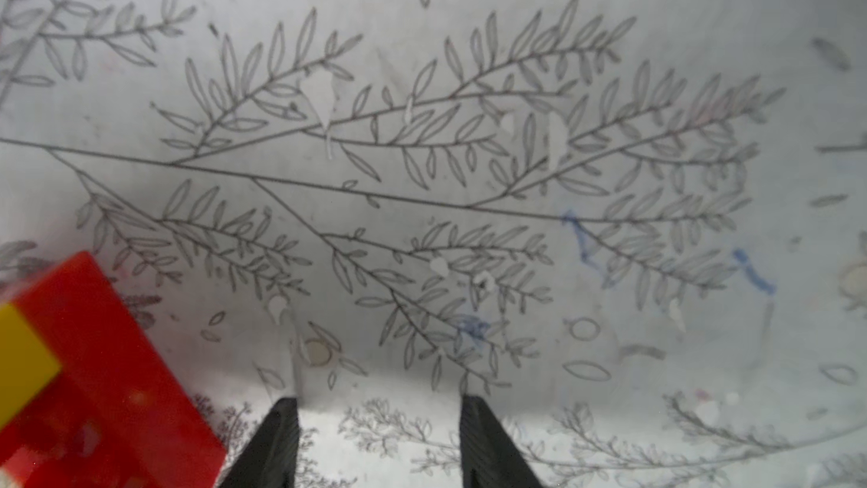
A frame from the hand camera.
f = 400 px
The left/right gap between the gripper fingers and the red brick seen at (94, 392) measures 6.0 cm left.
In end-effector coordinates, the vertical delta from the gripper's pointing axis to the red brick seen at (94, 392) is 1.6 cm up.
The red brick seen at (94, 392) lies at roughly 8.3 cm from the camera.
